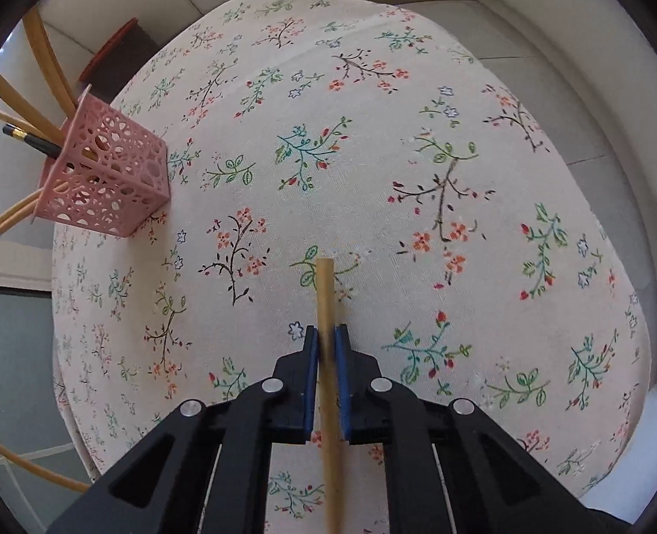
What's the range from the camera to the spot at column 522, row 391?
A) 0.058 m
B) 0.100 m
Answer:
B
What's the range from the camera to the spot at column 309, row 221?
A) 0.214 m
B) 0.328 m
C) 0.091 m
D) 0.140 m
Answer:
D
What's the range from the camera to the spot at column 133, row 317?
A) 0.100 m
B) 0.172 m
Answer:
B
